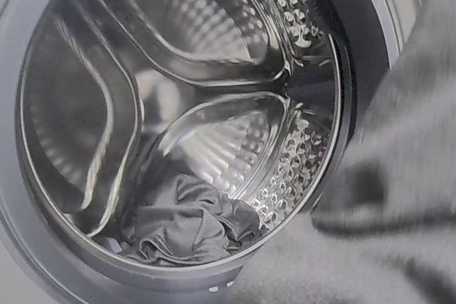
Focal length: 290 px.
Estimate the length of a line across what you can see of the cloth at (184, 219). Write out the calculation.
Actual size ≈ 19.3 cm
Opposite edges: (133, 219), (259, 219)
Apparent size = 259 − 133 = 126 px
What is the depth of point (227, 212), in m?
0.444
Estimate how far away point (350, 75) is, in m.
0.292
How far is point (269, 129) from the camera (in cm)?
56.2
